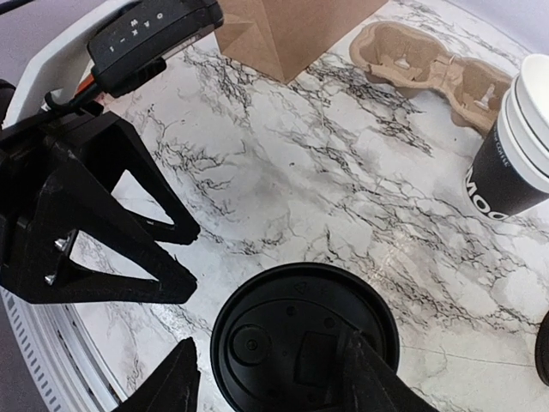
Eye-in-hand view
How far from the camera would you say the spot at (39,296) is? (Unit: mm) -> Close to 93 millimeters.
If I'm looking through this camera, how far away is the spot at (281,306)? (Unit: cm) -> I'd say 12.2 centimeters.
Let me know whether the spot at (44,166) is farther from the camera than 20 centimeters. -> No.
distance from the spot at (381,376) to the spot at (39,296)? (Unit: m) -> Roughly 0.128 meters in a straight line.
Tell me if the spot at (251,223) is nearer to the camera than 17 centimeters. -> No.
